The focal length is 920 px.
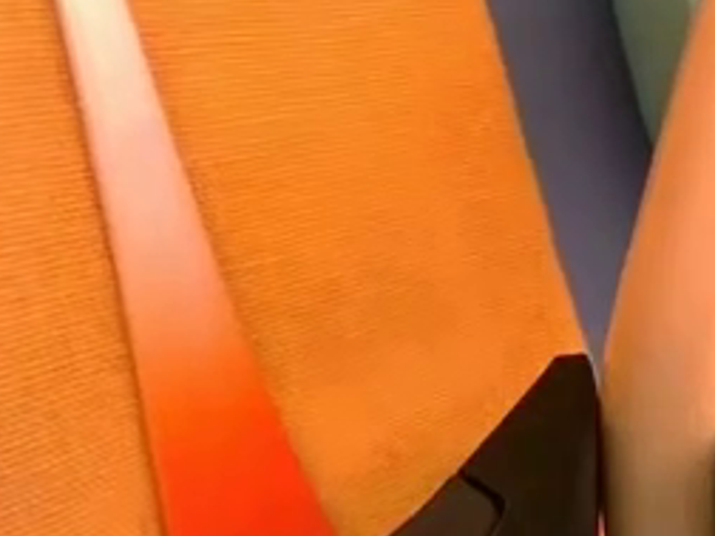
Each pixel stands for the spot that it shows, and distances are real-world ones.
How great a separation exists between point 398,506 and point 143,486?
0.103 ft

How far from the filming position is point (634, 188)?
0.469 feet

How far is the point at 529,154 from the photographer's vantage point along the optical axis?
0.435ft

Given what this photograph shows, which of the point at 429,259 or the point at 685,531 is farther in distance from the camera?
the point at 429,259

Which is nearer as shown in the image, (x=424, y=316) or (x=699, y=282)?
(x=699, y=282)

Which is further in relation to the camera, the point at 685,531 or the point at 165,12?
the point at 165,12

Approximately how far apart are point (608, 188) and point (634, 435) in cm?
6.5

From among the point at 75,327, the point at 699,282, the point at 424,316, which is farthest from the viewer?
the point at 424,316

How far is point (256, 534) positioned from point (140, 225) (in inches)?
1.43

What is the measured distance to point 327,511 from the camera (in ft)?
0.37

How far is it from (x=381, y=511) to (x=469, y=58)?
0.06 meters

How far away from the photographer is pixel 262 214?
110 millimetres

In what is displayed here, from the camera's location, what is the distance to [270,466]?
0.358 feet

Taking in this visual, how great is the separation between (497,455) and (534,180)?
6.0 centimetres

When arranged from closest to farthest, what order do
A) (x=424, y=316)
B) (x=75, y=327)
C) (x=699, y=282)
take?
(x=699, y=282) → (x=75, y=327) → (x=424, y=316)

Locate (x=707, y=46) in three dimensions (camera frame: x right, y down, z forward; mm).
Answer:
(32, -20, 80)

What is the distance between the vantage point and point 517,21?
13.2 cm

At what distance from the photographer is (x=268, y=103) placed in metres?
0.11

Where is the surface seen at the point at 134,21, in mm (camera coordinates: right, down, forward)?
(-23, -26, 102)

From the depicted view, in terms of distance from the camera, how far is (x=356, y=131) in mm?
116

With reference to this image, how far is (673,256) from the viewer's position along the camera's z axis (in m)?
0.08

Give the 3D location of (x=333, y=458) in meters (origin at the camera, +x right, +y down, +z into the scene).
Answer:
(-0.002, 0.023, 0.113)

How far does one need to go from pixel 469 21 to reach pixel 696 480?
2.78 inches
